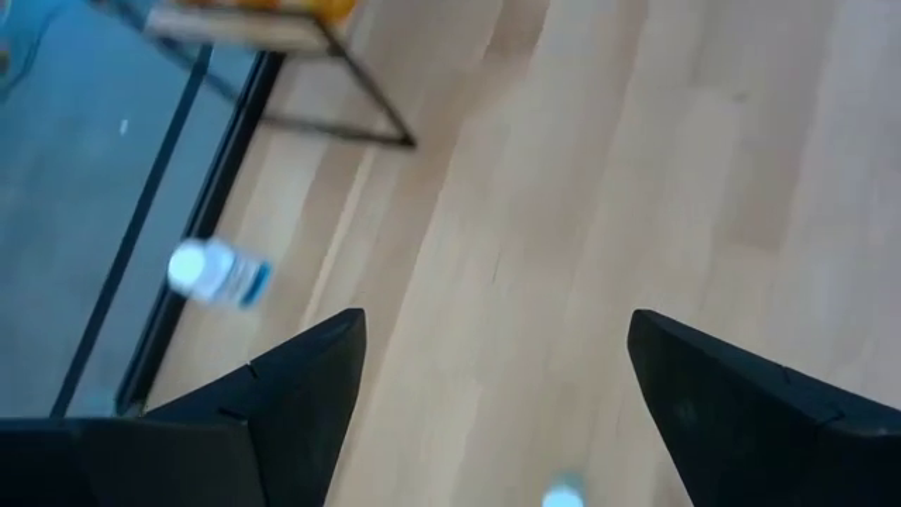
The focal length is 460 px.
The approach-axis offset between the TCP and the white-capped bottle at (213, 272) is 0.274 m.
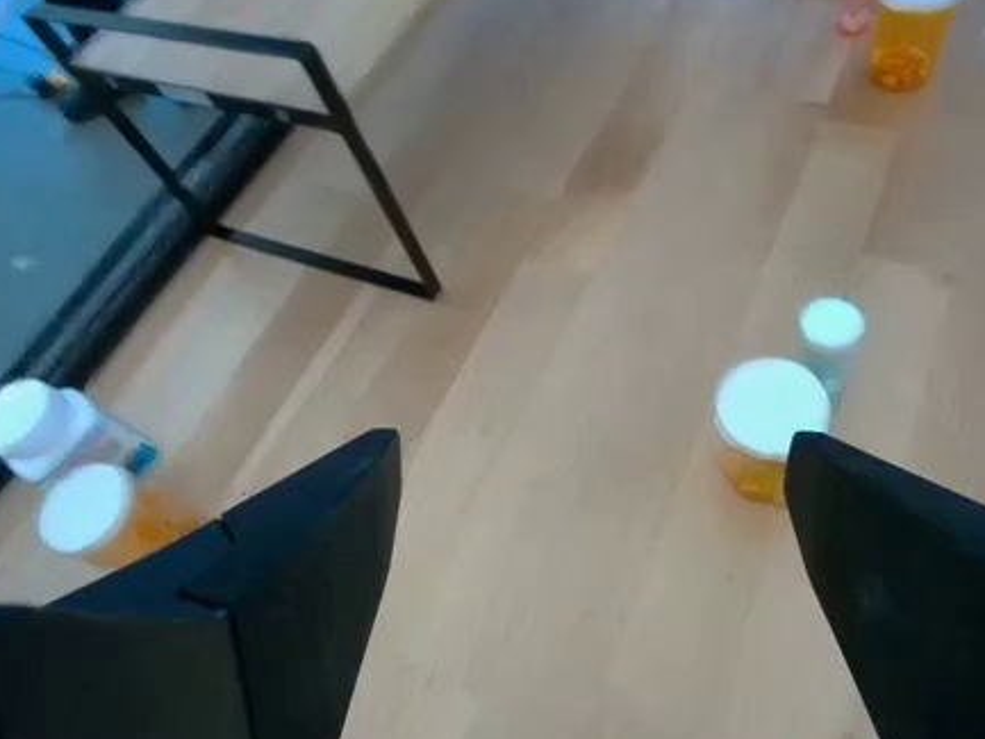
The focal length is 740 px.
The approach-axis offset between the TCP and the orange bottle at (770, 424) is 0.178 m.
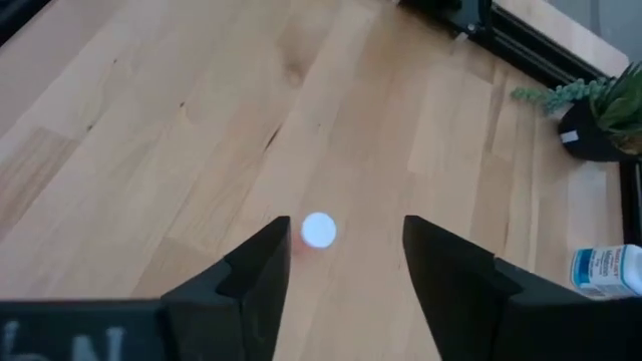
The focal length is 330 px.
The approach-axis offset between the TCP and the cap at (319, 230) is 0.117 m.
